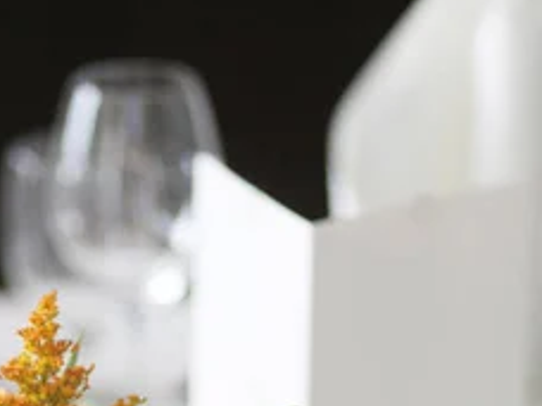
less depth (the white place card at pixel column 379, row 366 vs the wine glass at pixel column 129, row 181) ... white place card
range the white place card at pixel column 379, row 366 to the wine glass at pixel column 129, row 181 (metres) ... 0.49
